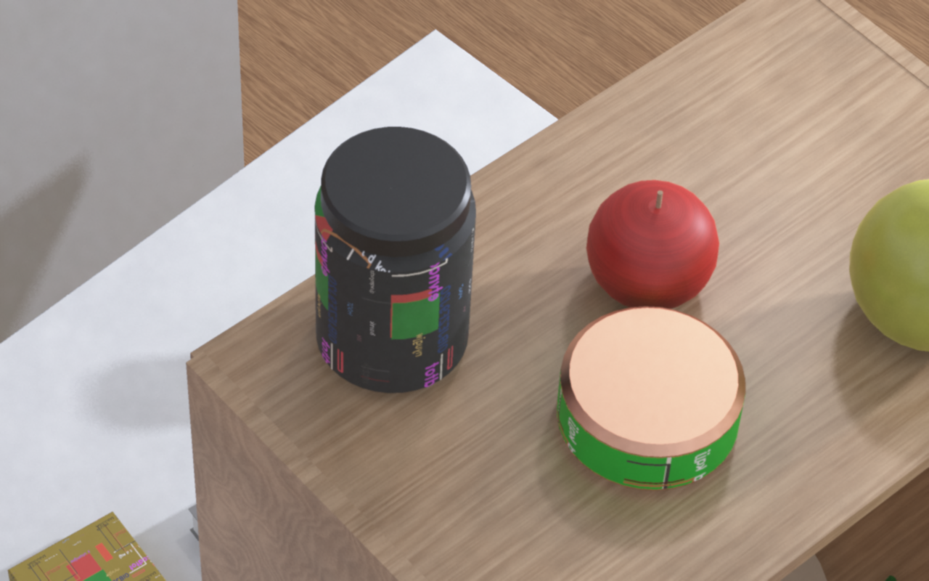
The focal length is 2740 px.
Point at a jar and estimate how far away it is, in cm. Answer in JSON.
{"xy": [393, 259], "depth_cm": 120.1}
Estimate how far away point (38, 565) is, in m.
1.780
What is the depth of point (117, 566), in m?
1.782
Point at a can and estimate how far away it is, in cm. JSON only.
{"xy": [650, 398], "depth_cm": 124.0}
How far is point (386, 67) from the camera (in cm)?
209.5
